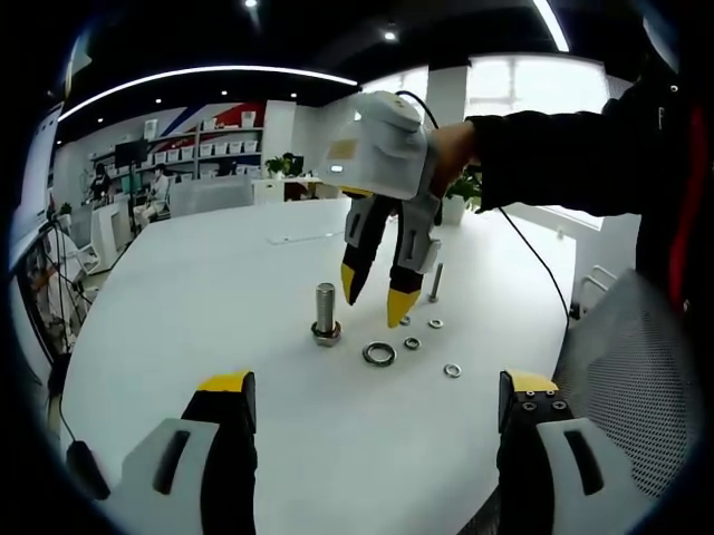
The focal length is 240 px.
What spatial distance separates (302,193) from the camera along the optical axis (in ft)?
12.552

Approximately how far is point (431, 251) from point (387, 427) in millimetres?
154

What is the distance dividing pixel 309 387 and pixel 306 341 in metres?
0.065

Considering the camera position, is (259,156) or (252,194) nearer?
(252,194)

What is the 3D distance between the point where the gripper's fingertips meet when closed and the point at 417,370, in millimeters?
127

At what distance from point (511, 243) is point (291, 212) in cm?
87.3

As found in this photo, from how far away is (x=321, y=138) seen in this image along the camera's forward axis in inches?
198.59

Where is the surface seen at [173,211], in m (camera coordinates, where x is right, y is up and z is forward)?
(-0.938, 0.295, 0.803)

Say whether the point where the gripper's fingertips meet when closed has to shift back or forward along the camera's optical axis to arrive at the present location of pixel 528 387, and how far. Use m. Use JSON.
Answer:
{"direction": "back", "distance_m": 0.037}

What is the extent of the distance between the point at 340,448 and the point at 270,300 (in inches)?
9.15

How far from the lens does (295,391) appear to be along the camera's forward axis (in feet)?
0.611

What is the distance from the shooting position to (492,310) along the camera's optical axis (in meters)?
0.344

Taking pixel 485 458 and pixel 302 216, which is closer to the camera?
pixel 485 458

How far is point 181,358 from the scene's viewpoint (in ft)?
0.605

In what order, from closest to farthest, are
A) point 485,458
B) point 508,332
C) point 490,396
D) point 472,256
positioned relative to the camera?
point 485,458 < point 490,396 < point 508,332 < point 472,256

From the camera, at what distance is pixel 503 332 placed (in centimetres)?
29.1

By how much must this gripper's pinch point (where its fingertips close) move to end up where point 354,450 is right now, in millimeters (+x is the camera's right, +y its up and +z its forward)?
(-16, -76, 26)

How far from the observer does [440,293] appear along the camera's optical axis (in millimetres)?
380

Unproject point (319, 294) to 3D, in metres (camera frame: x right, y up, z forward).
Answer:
(-0.050, -0.021, 0.227)

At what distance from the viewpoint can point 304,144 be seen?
509.2 centimetres

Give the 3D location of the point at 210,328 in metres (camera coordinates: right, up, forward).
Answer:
(-0.200, -0.069, 0.239)

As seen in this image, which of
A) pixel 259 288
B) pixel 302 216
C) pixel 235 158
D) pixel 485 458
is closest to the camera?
pixel 485 458

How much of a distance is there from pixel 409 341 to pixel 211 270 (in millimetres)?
375

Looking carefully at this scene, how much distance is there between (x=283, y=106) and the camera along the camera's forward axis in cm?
427.2

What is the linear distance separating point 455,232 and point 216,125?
539.9 centimetres

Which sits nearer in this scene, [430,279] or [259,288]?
[259,288]

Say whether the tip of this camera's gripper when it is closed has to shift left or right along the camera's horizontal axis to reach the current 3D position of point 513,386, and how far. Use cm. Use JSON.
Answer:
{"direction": "right", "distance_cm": 6.0}
